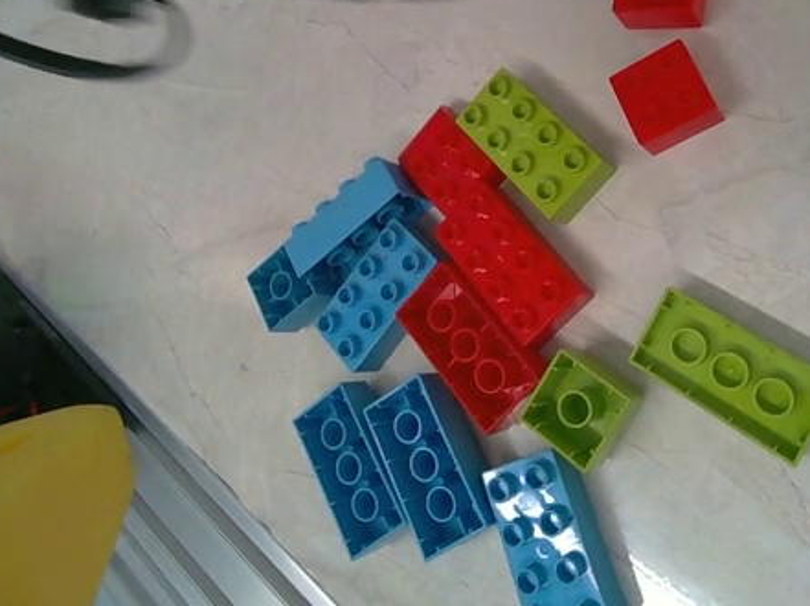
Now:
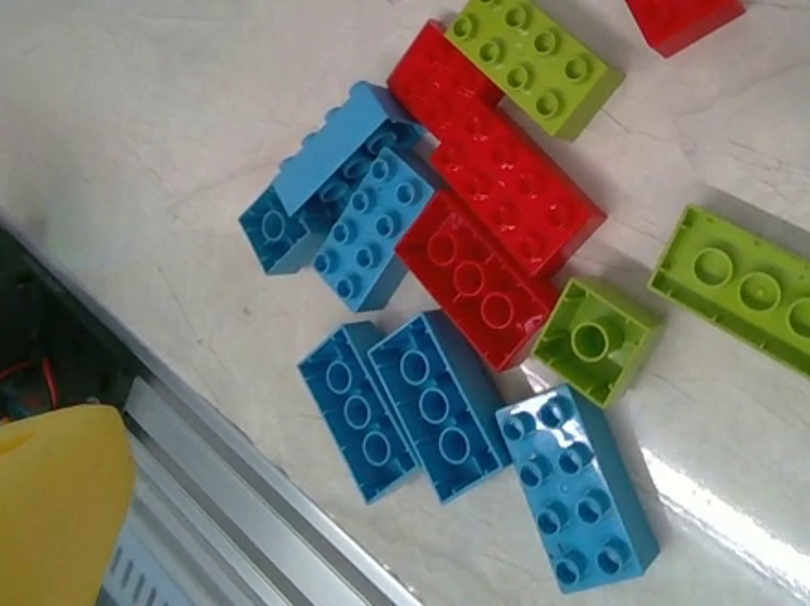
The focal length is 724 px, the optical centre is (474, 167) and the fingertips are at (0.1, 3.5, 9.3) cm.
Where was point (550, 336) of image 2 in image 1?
[537, 403]
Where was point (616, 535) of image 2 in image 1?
[590, 596]
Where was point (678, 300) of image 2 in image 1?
[657, 374]
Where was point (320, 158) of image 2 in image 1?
[332, 225]
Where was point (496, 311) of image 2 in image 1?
[488, 377]
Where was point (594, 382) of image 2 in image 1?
[576, 448]
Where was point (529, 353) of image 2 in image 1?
[517, 418]
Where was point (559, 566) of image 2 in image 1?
out of view
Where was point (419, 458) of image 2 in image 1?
[406, 515]
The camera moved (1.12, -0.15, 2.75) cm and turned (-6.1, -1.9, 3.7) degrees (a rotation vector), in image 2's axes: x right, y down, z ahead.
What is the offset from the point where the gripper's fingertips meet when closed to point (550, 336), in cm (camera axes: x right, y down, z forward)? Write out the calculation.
Same point in image 1: (537, 403)
Lens distortion: small
Corrected for the turn = (537, 403) rotated by (6.1, 1.9, -3.7) degrees = (571, 316)
Shift in x = 571 − 550 = 21 px
Pixels from centre = 571 − 474 = 97 px
Depth = (focal length × move right − pixels from centre × move ahead) / shift = (724 × 1.12 − 97 × 2.75) / 21 = (810.88 − 266.75) / 21 = 544.13 / 21 = 25.9 cm
Right of the camera = (x − centre x) × depth / focal length = (550 − 474) × 25.9 / 724 = 2.7 cm
Down from the camera = (y − centre y) × depth / focal length = (336 − 167) × 25.9 / 724 = 6.0 cm
Offset = (right, down, depth) − fingertips = (2.7, 6.0, 25.9) − (0.1, 3.5, 9.3) = (2.6, 2.5, 16.6) cm
Between the fingers? no
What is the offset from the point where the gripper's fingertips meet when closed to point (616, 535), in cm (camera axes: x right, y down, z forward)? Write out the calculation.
Same point in image 1: (590, 596)
Lens distortion: small
Corrected for the turn = (590, 596) rotated by (6.1, 1.9, -3.7) degrees = (632, 491)
Shift in y = 491 − 535 = -44 px
Pixels from centre = 491 − 167 = 324 px
Depth = (focal length × move down − pixels from centre × move ahead) / shift = (724 × (-0.15) − 324 × 2.75) / (-44) = (-108.6 − 891) / (-44) = -999.6 / (-44) = 22.7 cm
Right of the camera = (x − centre x) × depth / focal length = (616 − 474) × 22.7 / 724 = 4.5 cm
Down from the camera = (y − centre y) × depth / focal length = (535 − 167) × 22.7 / 724 = 11.5 cm
Offset = (right, down, depth) − fingertips = (4.5, 11.5, 22.7) − (0.1, 3.5, 9.3) = (4.4, 8.0, 13.4) cm
Between the fingers? no
